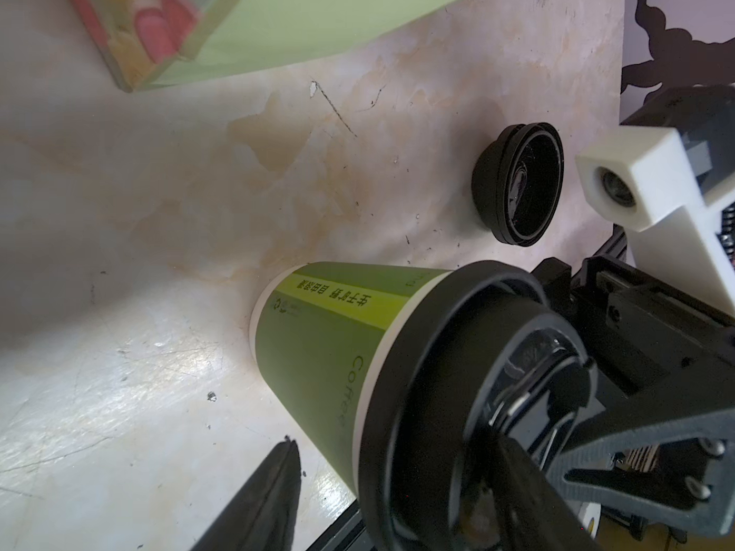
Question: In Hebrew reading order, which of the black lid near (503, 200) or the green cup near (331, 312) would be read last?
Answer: The green cup

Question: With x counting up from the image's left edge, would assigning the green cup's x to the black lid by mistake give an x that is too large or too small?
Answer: Too small

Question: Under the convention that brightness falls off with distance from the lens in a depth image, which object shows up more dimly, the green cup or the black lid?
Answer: The black lid

